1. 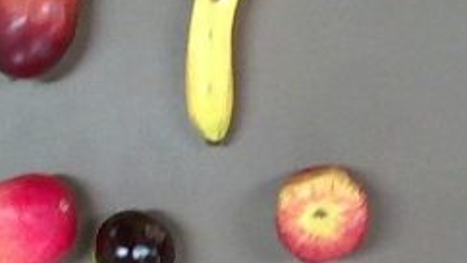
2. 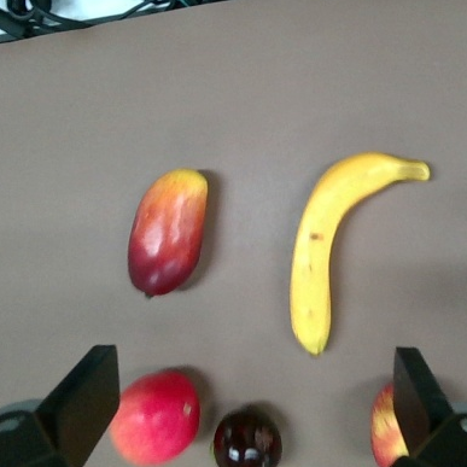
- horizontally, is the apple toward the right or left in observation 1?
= right
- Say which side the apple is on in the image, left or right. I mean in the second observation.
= right
